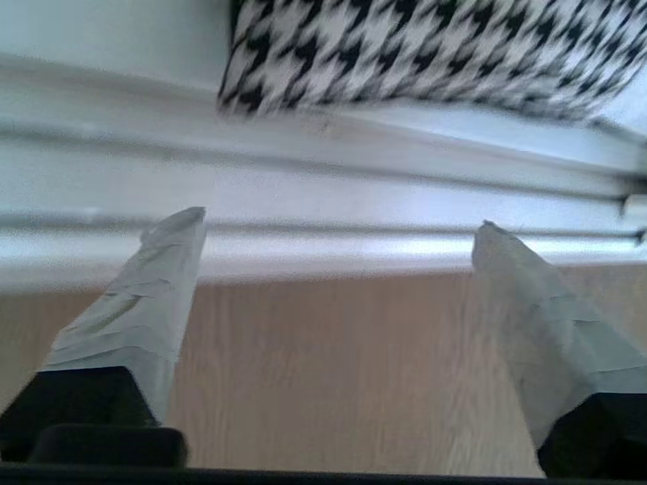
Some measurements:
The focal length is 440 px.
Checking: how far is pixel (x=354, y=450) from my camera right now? I'd say 42.0 cm.
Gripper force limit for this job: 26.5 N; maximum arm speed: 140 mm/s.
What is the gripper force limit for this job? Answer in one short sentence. The gripper force limit is 26.5 N.
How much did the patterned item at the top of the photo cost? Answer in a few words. Can't tell from the photo.
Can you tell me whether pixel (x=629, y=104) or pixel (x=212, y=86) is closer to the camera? pixel (x=212, y=86)
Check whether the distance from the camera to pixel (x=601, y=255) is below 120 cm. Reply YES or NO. YES
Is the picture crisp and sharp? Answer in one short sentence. No, the picture is rather soft and blurry.
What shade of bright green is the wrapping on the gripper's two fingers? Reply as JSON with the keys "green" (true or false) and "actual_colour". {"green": false, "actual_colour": "whitish"}
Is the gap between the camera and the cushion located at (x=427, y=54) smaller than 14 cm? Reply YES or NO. NO
